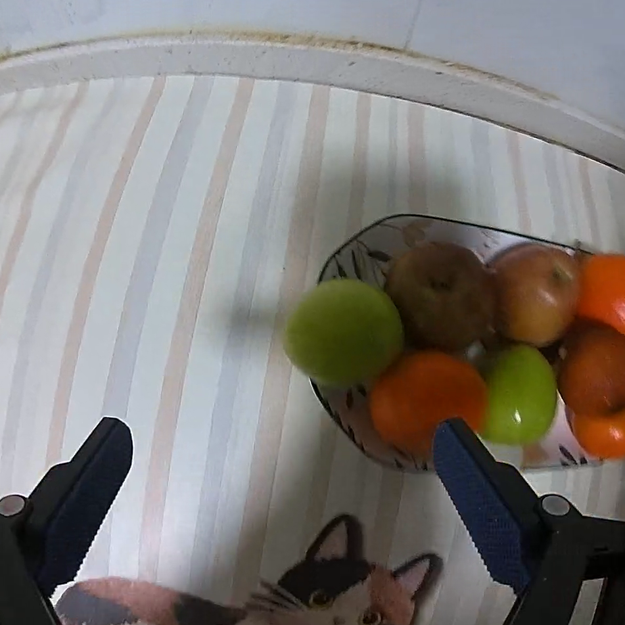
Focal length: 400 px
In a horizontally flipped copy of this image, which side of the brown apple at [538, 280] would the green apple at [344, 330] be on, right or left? right
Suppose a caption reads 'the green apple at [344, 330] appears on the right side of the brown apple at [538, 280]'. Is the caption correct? no
